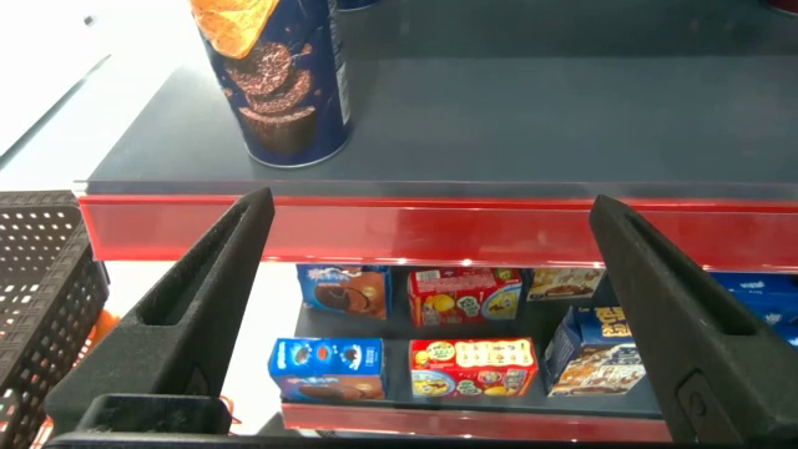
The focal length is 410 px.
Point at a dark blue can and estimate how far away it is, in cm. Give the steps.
Pixel: (281, 86)
Edges: (221, 86), (344, 71)
Size in pixels = √((344 - 221)² + (86 - 71)²) = 124 px
True size ≈ 6.0 cm
Distance = focal length · true size / size in pixels = 410 · 6.0 / 124 = 19.8 cm
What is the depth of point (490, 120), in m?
0.24
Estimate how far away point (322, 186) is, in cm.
21.4
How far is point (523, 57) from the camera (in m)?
0.29
